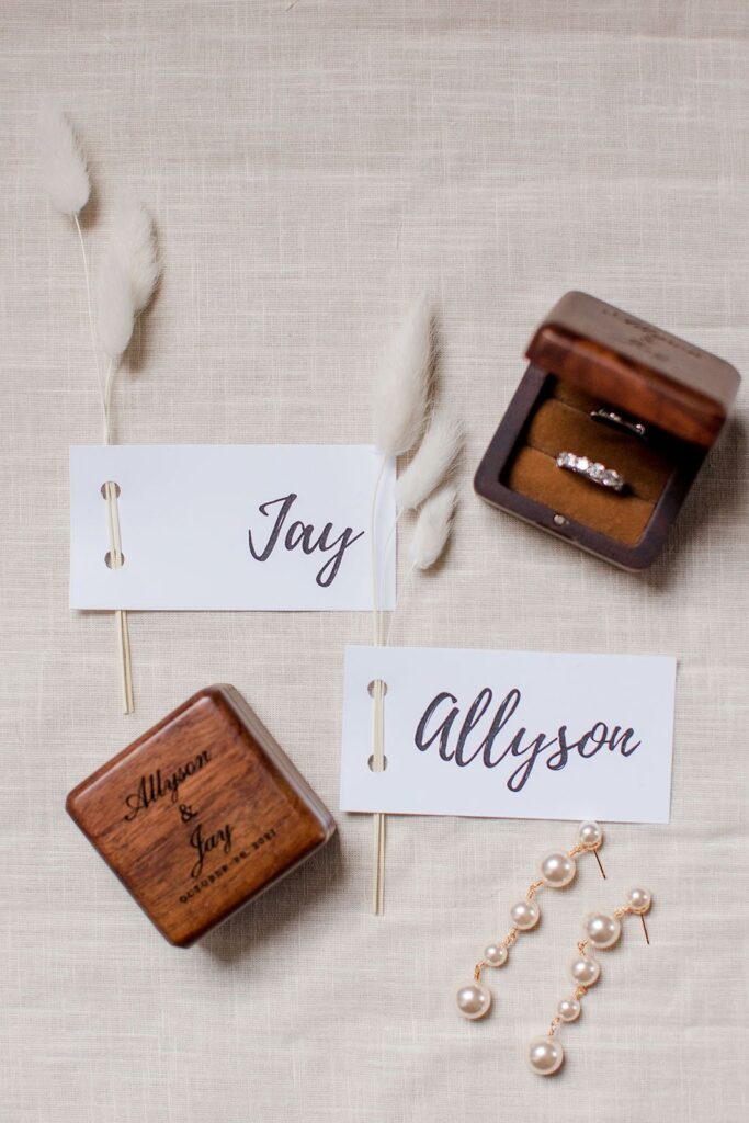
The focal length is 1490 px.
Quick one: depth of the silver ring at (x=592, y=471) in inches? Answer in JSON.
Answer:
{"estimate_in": 15.1}
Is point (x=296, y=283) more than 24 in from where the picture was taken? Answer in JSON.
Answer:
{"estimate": false}
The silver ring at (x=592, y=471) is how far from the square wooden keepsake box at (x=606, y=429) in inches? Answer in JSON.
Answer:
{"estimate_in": 0.5}
